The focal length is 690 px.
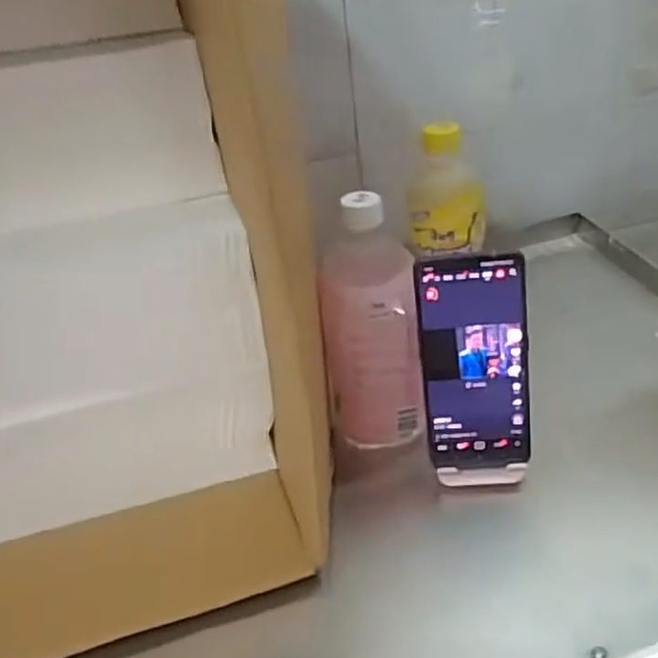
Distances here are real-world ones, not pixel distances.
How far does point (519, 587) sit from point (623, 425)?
0.170 meters

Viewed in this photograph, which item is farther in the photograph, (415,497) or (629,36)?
(629,36)

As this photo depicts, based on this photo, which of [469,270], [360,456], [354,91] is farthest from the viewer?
[354,91]

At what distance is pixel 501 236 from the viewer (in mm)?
802

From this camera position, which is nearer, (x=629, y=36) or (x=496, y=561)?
(x=496, y=561)

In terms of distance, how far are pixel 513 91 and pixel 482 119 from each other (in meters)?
0.042

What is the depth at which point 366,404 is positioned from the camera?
0.536 meters

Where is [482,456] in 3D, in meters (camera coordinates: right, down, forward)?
(0.116, 0.096, 0.509)

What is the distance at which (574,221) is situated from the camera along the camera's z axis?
0.812 m

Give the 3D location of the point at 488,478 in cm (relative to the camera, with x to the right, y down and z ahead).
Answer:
(12.2, 11.4, 51.3)

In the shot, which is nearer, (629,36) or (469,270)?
(469,270)

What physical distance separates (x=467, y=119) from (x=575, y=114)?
12.7cm

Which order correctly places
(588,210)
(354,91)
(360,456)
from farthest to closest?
1. (588,210)
2. (354,91)
3. (360,456)

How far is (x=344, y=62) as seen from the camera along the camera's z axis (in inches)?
27.43

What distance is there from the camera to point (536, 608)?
1.926ft

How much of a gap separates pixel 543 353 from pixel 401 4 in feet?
1.198

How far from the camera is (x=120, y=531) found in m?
0.541

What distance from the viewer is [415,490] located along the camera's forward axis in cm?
59.6

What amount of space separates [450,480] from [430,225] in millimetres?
208

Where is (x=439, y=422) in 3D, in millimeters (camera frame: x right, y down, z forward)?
(83, 70, 508)

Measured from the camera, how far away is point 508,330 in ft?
1.566

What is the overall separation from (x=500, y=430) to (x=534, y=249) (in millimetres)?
361

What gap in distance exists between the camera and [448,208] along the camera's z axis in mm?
567
